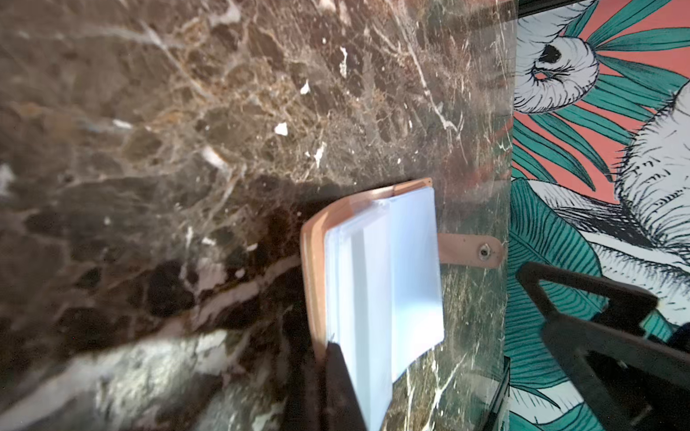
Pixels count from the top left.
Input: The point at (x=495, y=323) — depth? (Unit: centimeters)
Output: Close to 53.0 centimeters.
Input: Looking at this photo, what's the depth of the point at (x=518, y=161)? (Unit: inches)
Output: 27.4 inches or so.
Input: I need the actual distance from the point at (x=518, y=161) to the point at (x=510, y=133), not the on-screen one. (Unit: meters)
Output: I get 0.112 meters.
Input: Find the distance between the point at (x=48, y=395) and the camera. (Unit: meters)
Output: 0.058 meters from the camera.
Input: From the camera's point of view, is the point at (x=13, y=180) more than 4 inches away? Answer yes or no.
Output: No.
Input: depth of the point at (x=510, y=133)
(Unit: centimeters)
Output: I'd estimate 60.8 centimeters.
